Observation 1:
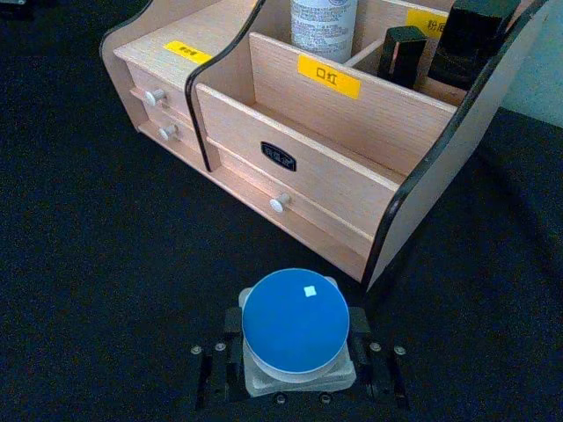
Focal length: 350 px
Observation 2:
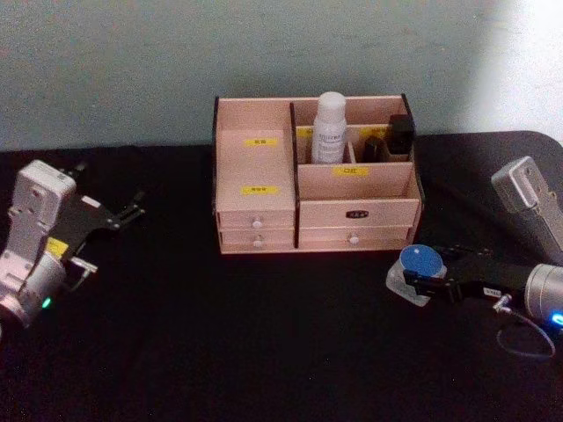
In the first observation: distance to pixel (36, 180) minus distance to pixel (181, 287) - 7.3 cm
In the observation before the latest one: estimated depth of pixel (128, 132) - 35.6 cm
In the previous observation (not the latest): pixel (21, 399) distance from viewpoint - 20.7 cm
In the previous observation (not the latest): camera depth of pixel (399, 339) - 21.7 cm
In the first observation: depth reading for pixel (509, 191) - 28.2 cm
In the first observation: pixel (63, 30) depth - 51.3 cm
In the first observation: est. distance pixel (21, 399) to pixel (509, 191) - 37.6 cm
